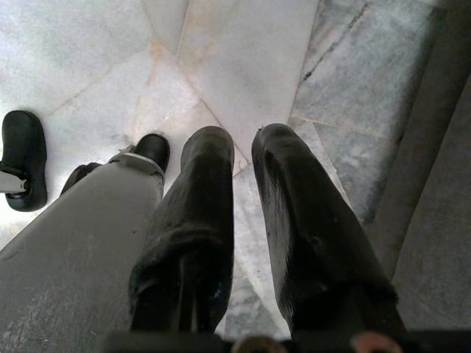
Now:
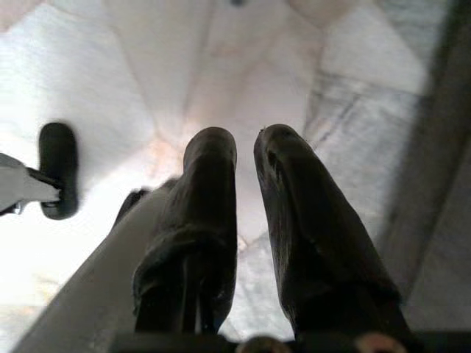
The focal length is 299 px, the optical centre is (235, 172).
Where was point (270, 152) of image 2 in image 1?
on the gripper
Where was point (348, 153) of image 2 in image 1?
[355, 67]
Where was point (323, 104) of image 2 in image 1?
[331, 10]
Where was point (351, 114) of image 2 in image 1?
[360, 23]
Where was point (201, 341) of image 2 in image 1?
on the gripper
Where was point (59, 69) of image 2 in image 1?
out of view
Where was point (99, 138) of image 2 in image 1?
[94, 37]
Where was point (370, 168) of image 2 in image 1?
[378, 85]
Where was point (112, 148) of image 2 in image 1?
[108, 49]
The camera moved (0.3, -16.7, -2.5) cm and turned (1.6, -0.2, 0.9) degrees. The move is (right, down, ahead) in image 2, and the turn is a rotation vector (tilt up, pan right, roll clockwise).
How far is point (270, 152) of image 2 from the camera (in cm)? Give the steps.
Match in image 1: it moves with the camera, so can't triangulate
Depth: about 8.1 cm
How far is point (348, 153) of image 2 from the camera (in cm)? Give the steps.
Match in image 1: (355, 67)
Lens distortion: small
Without the rotation = (355, 67) rotated by (-1.6, 0.2, -0.9) degrees = (353, 74)
Disparity in y = 74 - 153 = -79 px
Pixels from centre = 74 - 172 = -98 px
Depth = (focal length * move down - pixels from centre * move ahead) / disparity = (299 * (-16.7) - (-98) * (-2.5)) / (-79) = (-4993.3 - 245) / (-79) = -5238.3 / (-79) = 66.3 cm
